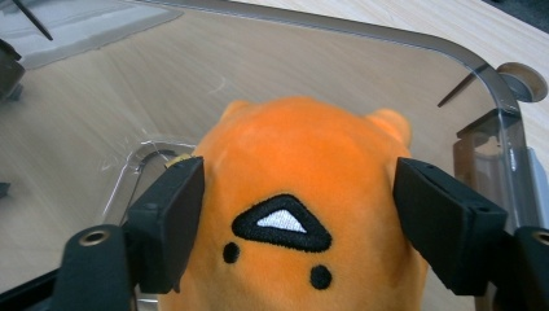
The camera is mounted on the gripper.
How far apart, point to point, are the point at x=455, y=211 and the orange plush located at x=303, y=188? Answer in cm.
~4.4cm
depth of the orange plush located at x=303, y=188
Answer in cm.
~9.4cm
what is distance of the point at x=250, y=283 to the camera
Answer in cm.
~8.5cm
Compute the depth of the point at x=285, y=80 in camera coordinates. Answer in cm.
~27.3cm
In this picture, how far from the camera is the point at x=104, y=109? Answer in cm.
~25.6cm
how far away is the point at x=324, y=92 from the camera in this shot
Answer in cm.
~26.9cm
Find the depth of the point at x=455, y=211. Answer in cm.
~6.6cm
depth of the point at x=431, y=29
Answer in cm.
~30.6cm
